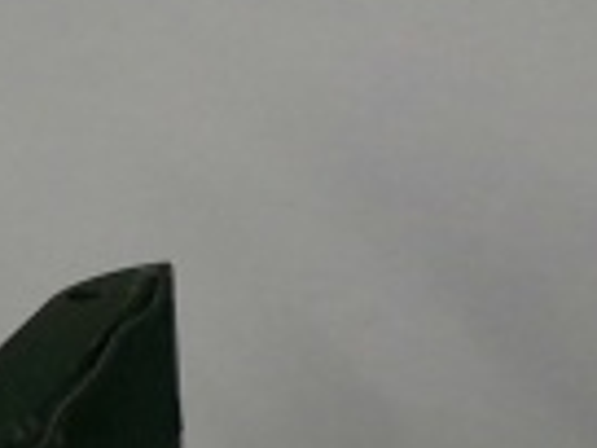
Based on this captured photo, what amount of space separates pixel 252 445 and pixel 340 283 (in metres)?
0.03

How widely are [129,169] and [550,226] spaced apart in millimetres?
82

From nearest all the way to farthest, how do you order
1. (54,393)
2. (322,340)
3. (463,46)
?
(54,393)
(322,340)
(463,46)

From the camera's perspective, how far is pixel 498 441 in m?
0.15

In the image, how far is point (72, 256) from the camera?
0.18 m

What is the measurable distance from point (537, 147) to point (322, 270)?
48mm

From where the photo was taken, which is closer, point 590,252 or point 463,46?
point 590,252

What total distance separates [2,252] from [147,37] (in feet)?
0.19

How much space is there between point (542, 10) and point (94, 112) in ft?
0.32

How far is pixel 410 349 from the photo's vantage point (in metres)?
0.16

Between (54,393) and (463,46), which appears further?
(463,46)

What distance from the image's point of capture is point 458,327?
0.16 metres

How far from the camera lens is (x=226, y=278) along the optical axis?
0.567 feet

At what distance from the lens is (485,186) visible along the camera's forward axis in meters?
0.18

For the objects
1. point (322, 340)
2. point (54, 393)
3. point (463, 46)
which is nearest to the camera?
point (54, 393)

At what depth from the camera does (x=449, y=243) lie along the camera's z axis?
169mm

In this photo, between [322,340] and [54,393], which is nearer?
[54,393]

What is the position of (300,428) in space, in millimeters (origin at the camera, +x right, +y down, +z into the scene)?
(1, 33, 153)

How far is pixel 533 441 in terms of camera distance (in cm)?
14.5

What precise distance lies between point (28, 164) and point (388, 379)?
87 millimetres

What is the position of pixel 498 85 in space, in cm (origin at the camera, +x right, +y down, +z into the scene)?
(4.1, -2.8, 19.0)

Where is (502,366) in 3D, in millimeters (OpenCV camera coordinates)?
(34, 23, 154)

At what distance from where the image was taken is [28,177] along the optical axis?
19.5cm
